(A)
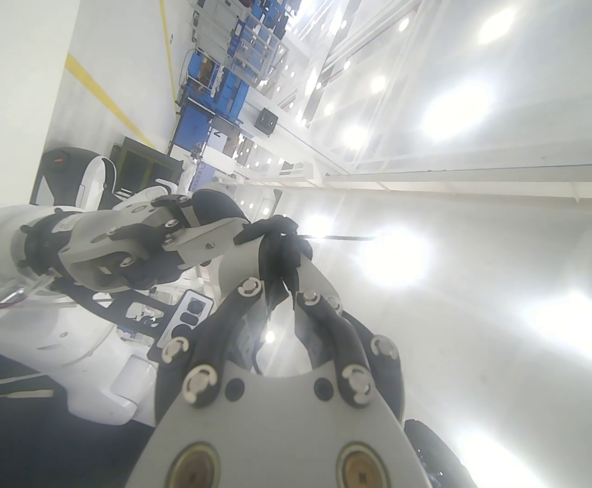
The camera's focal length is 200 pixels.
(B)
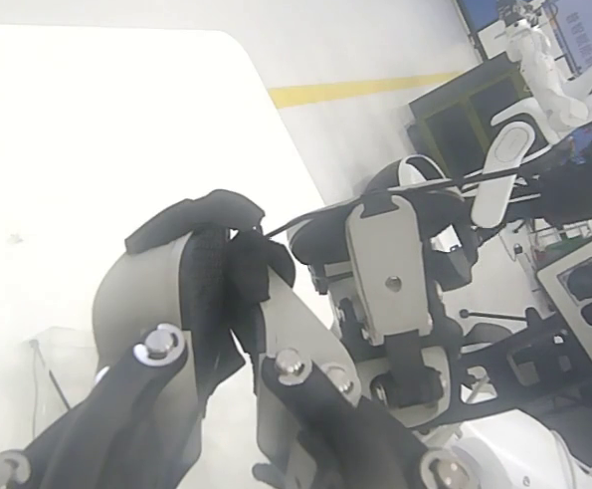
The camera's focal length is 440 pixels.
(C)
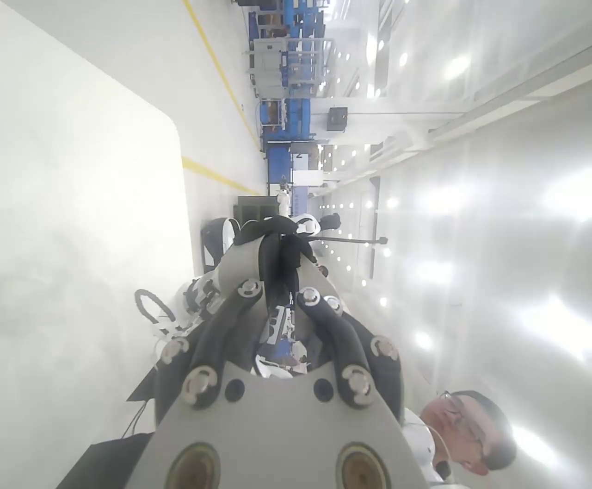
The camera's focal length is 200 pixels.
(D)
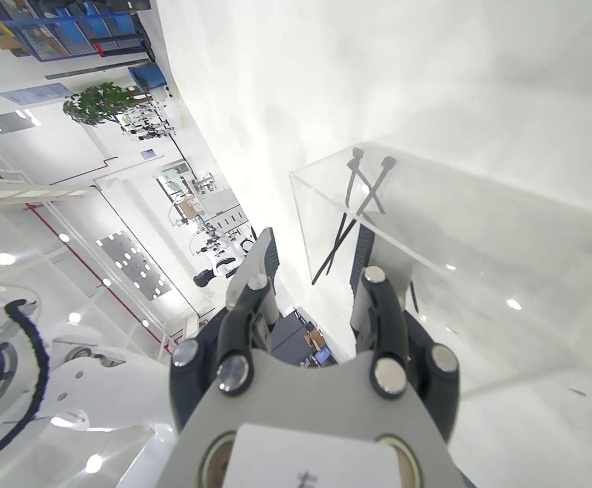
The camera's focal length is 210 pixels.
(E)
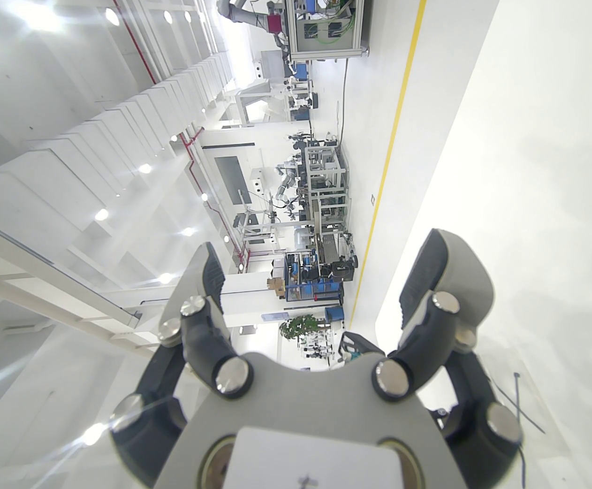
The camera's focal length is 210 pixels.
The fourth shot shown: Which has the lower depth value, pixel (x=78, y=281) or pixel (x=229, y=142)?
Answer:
Pixel (x=229, y=142)
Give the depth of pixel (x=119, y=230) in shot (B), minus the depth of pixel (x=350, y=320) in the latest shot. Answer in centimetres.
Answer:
-492 cm
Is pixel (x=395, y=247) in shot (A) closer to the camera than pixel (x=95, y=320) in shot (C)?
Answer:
No
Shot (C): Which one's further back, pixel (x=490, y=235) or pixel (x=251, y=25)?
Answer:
Pixel (x=490, y=235)
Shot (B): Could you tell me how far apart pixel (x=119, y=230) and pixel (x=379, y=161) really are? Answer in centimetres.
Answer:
259 cm
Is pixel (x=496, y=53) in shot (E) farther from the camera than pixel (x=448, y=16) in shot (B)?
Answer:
No
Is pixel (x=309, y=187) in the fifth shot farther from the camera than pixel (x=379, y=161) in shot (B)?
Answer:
Yes
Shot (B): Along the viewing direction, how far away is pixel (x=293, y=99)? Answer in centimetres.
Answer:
225 cm
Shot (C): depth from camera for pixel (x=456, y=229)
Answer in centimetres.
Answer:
594 cm
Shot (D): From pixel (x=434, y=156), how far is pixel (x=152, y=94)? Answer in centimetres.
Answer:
648 cm
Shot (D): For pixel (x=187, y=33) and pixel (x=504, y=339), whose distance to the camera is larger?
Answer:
Pixel (x=187, y=33)
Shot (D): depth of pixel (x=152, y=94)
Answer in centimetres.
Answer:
457 cm
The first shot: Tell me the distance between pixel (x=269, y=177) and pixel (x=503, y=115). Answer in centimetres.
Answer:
703 cm
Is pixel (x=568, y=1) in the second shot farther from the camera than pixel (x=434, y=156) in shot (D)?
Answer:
Yes
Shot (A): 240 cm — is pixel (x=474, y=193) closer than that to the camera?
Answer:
No
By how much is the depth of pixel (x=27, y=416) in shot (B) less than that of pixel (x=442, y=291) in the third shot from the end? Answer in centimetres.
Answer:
571 cm
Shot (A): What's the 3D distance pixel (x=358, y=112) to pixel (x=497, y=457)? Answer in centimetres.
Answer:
968 cm
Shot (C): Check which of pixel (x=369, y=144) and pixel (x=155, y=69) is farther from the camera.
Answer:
Pixel (x=369, y=144)
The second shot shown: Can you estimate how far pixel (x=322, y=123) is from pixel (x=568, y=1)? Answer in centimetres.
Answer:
537 cm
